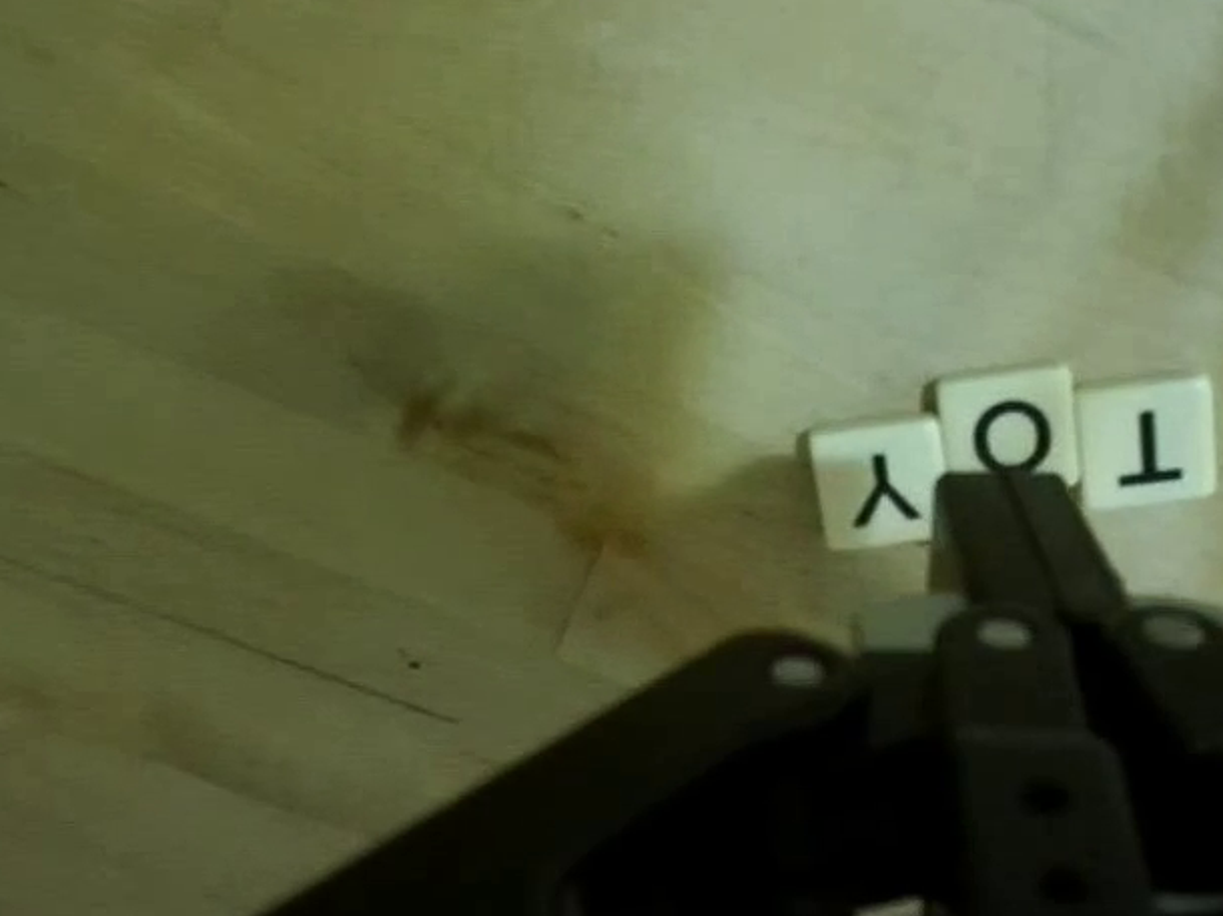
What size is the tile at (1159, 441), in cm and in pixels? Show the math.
Real size ≈ 1.9 cm
Edge pixels: (1080, 449), (1216, 437)
Size in the image = √((1216 - 1080)² + (449 - 437)²) = 137 px
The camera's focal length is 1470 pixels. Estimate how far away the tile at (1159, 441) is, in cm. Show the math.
Depth = focal length · real size / size in the image = 1470 · 1.9 / 137 = 20.4 cm
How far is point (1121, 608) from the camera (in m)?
0.13
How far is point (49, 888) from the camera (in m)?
0.25
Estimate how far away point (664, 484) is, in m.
0.22
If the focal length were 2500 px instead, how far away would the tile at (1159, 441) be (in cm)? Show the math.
Depth = focal length · real size / size in the image = 2500 · 1.9 / 137 = 34.7 cm
